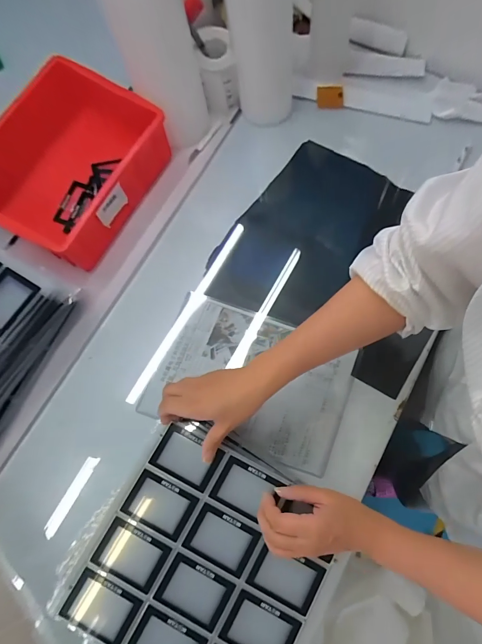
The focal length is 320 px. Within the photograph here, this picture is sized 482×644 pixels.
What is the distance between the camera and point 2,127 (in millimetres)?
637

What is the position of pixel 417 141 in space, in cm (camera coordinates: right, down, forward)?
(34.2, -32.3, 64.9)

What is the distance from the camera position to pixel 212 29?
2.361ft

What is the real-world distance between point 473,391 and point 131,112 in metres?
0.684

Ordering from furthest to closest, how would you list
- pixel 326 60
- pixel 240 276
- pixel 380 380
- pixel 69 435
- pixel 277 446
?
pixel 240 276
pixel 326 60
pixel 380 380
pixel 69 435
pixel 277 446

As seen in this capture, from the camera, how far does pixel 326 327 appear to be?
370mm

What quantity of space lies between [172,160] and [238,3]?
238 mm

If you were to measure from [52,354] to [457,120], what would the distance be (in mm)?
825

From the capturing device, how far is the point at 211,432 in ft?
1.314

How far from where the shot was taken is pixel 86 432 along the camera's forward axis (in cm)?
53.6

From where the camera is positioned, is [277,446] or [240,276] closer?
[277,446]

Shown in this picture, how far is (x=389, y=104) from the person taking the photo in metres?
0.677

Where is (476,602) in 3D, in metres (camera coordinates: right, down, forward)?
(0.227, 0.272, 0.231)

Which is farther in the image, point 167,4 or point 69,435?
point 167,4

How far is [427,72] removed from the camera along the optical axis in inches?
26.97

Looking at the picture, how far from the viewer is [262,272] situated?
1387 millimetres

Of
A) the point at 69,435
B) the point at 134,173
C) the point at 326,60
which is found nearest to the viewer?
the point at 69,435

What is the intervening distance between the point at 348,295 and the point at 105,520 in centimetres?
41.4

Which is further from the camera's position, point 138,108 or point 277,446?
point 138,108

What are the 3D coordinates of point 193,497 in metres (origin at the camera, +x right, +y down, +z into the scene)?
(-0.060, 0.237, 0.399)

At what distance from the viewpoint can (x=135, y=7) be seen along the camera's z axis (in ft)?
2.043

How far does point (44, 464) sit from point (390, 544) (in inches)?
19.98

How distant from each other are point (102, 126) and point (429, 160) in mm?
584
